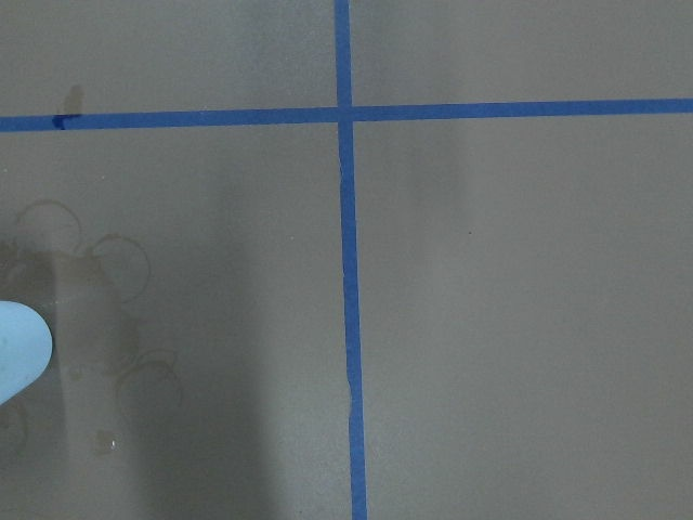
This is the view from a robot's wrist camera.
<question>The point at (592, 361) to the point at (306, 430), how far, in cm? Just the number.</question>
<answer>20.4</answer>
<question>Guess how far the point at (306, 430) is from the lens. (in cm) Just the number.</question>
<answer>33.9</answer>
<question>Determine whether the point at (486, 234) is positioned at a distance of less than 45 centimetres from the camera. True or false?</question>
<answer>true</answer>
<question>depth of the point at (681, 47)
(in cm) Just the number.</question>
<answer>34.9</answer>
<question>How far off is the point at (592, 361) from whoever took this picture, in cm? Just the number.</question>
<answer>34.8</answer>
